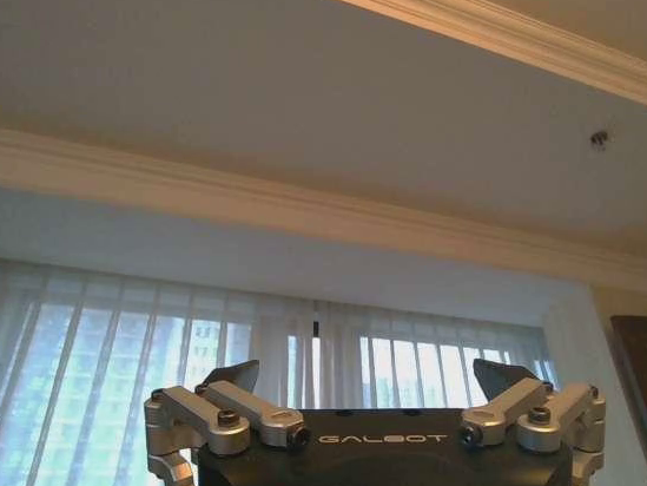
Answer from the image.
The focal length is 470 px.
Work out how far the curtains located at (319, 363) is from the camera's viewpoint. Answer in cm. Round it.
280
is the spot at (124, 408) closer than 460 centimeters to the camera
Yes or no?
yes
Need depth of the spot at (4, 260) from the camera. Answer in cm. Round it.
251
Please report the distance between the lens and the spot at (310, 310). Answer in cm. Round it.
294
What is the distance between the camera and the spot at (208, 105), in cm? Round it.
176
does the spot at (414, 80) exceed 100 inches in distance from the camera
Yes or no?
no
